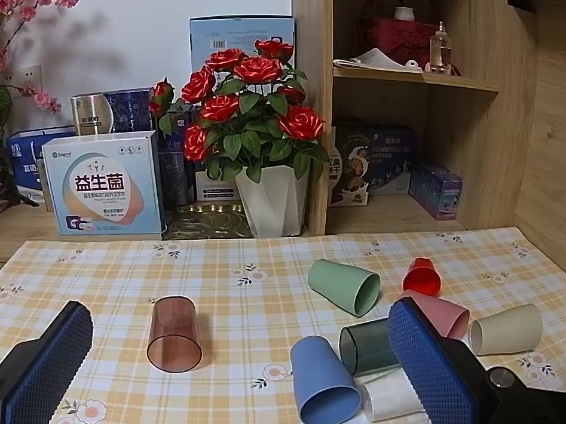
Query: Scanning the photo from its right edge to its left, does the centre come after or before the red cup at [421, 277]?
Result: after
Query: Which side edge of the image is the red cup at [421, 277] not close to, right or left?
Result: left
Query: If the brown translucent cup at [175, 340] slides right in the image, does the sideways gap between it and the green cup at [351, 288] get smaller?
Result: yes
Query: If the image were flipped vertically, which would be further left, the brown translucent cup at [175, 340] or the green cup at [351, 288]?
Result: the brown translucent cup
